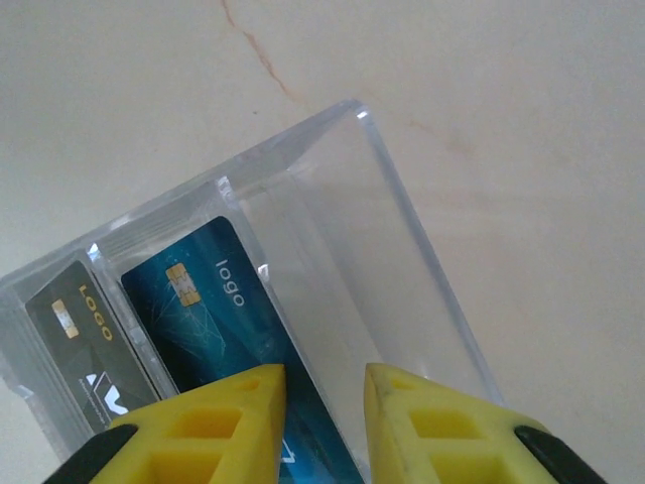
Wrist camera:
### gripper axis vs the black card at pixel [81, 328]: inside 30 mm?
no

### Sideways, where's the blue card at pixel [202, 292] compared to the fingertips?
28 mm to the left

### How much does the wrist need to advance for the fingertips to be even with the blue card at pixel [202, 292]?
about 5 mm

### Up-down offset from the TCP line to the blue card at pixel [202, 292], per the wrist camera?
22 mm up

